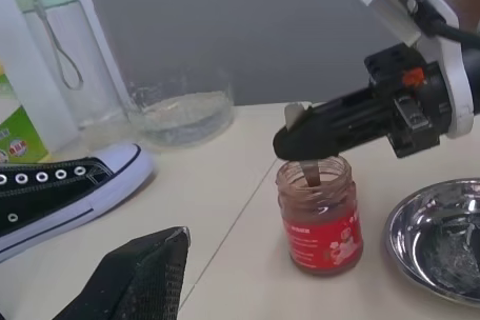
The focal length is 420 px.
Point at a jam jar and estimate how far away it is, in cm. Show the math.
Pixel: (318, 190)
Endpoints: (283, 222), (357, 212)
Span in pixels = sqrt((357 - 283)^2 + (222 - 212)^2) = 75 px
True span: about 5.2 cm
Depth = focal length * true span / span in pixels = 420 * 5.2 / 75 = 29.1 cm
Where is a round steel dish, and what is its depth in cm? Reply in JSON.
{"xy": [427, 228], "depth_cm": 31.8}
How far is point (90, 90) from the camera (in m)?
0.55
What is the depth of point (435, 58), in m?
0.21
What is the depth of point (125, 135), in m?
0.59
